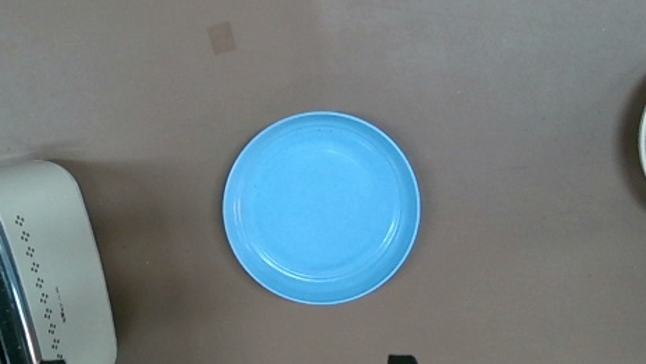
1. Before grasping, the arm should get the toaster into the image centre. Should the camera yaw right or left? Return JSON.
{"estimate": "left"}
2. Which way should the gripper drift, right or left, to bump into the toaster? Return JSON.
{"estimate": "left"}
